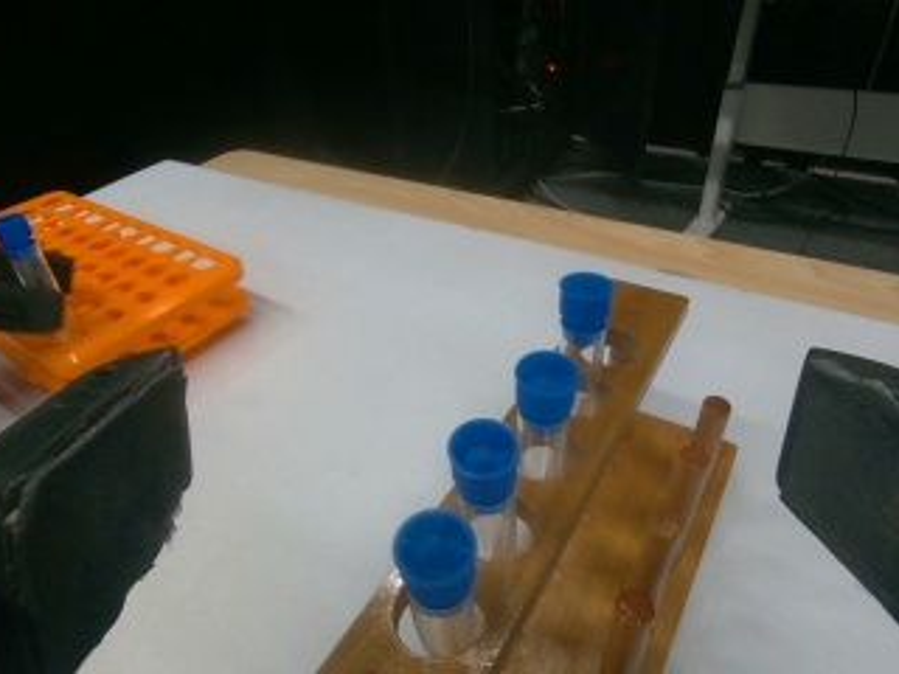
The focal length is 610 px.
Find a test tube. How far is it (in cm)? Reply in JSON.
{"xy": [484, 445], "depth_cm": 14.2}
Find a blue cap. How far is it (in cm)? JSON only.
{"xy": [436, 546], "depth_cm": 12.4}
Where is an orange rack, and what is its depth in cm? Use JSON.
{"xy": [158, 296], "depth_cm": 35.5}
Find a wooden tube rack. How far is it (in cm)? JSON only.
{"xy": [580, 602], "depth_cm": 22.0}
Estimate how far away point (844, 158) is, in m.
1.806
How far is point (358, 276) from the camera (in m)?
0.445
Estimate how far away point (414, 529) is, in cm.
12.3
